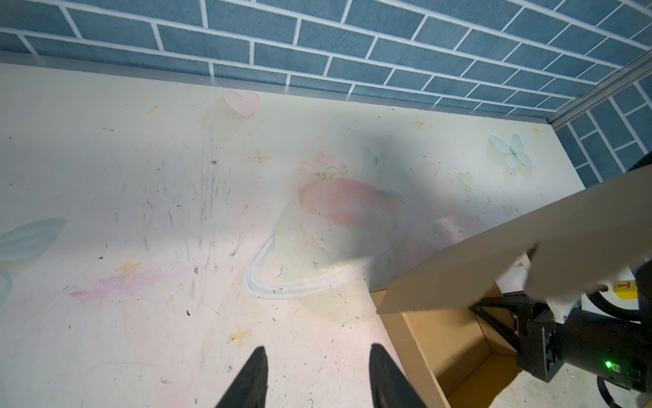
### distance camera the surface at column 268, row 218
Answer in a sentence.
The distance between the lens and the surface at column 268, row 218 is 30.6 cm.

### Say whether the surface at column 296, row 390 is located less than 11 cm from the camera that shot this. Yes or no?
No.

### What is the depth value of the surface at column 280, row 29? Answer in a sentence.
The range from the camera to the surface at column 280, row 29 is 33.1 cm.

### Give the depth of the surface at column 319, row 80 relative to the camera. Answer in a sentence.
The surface at column 319, row 80 is at a depth of 41.9 cm.

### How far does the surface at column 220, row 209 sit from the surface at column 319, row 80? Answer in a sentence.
Measured in 3D, the distance from the surface at column 319, row 80 to the surface at column 220, row 209 is 28.9 cm.

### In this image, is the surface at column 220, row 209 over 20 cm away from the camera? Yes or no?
Yes.

